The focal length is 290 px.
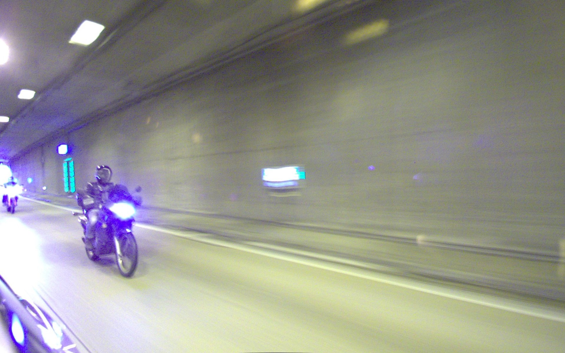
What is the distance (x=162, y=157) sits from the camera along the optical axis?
462 inches

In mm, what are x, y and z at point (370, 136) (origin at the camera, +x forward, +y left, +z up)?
(6043, -1899, 779)

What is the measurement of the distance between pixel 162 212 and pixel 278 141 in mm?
6572

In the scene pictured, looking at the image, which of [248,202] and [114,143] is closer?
[248,202]

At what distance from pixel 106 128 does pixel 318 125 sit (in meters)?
13.6

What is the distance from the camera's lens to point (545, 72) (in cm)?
429

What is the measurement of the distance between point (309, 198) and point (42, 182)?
32429mm

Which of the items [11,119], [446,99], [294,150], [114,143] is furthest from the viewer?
[11,119]

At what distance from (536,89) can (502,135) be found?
2.41 ft

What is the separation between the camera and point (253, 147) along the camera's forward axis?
8.26 metres

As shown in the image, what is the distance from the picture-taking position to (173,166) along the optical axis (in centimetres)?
1123

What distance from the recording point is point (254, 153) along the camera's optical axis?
8.33 m

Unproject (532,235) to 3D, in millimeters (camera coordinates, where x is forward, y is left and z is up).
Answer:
(4434, -3841, -875)

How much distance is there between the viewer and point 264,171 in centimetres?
806

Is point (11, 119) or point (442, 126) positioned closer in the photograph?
point (442, 126)

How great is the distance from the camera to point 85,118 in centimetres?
1748

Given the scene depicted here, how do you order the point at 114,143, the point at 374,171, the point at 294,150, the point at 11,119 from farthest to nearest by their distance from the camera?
the point at 11,119 > the point at 114,143 > the point at 294,150 > the point at 374,171

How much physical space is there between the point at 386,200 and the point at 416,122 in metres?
1.54

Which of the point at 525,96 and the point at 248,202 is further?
the point at 248,202

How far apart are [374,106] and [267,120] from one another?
2948mm

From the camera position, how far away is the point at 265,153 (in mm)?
8011

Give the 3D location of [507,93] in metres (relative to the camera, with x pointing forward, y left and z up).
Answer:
(4.55, -3.56, 1.24)

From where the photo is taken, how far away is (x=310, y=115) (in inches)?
275
